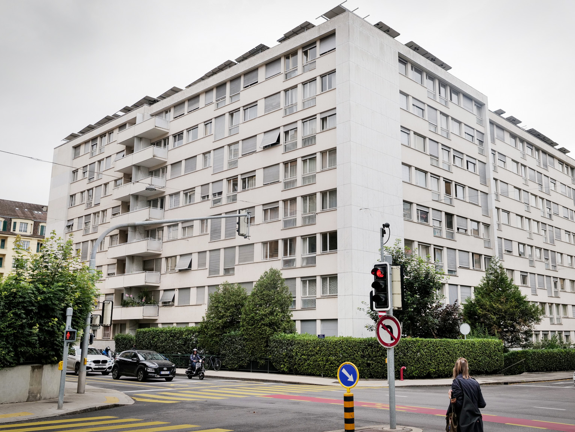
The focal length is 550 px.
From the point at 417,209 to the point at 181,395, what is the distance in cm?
2334

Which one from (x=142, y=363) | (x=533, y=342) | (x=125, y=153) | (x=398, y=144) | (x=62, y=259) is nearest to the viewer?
(x=62, y=259)

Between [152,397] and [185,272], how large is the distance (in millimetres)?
24842

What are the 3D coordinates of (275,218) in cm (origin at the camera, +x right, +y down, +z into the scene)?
(-79, 16, 3795)

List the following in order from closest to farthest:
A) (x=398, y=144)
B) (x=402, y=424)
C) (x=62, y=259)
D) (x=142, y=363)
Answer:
(x=402, y=424)
(x=62, y=259)
(x=142, y=363)
(x=398, y=144)

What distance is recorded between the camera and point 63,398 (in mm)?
15725

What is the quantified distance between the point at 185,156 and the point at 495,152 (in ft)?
90.9

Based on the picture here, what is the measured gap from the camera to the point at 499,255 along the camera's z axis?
4607 centimetres

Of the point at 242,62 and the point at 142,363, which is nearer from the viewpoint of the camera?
the point at 142,363

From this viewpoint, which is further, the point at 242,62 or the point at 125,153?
the point at 125,153

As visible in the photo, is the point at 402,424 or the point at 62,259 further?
the point at 62,259

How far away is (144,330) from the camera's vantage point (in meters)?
42.2

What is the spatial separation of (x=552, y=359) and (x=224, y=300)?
945 inches

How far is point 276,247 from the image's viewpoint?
37.5m

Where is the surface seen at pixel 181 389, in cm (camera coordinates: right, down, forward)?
(-431, 707, 2276)

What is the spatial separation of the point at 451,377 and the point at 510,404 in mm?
13995

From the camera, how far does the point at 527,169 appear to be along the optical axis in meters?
54.2

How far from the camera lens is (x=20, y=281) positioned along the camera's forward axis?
17.9 metres

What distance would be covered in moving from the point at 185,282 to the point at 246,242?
295 inches

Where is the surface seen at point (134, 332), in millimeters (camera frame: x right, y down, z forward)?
(-12812, 9716, 46928)

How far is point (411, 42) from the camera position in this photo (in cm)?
4152

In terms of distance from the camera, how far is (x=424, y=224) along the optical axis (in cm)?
3816

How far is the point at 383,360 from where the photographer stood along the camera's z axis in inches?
1100
